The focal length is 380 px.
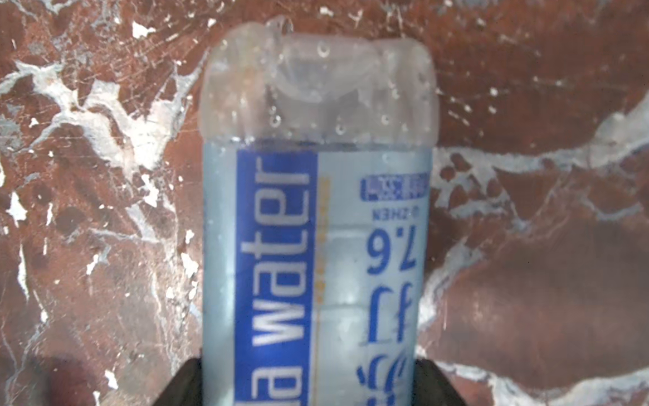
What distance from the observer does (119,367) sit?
170 millimetres

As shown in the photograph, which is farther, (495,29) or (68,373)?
(68,373)

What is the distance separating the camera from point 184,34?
5.15 inches

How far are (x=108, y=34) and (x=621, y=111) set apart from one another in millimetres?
178

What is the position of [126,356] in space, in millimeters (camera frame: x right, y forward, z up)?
(-88, 168, -62)

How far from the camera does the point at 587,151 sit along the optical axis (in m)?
0.124

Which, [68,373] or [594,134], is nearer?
[594,134]

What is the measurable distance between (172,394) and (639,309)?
14.5cm

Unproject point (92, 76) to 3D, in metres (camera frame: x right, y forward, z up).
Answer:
(-0.092, 0.139, 0.047)

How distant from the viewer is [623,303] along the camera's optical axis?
0.135 metres

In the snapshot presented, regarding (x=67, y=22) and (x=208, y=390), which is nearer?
(x=208, y=390)

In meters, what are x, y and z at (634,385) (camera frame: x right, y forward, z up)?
(0.105, 0.141, -0.057)

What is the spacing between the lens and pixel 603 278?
5.25 inches

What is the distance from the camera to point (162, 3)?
0.423 ft

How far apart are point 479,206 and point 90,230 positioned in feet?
0.504

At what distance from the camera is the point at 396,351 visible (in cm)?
8.3

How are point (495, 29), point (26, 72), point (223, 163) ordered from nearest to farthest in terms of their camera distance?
point (223, 163)
point (495, 29)
point (26, 72)

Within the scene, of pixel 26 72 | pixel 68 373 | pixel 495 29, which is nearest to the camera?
pixel 495 29

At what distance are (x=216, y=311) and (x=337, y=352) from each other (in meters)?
0.026

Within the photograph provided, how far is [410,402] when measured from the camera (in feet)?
0.296

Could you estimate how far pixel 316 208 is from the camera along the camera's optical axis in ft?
0.243

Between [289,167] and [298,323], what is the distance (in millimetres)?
30
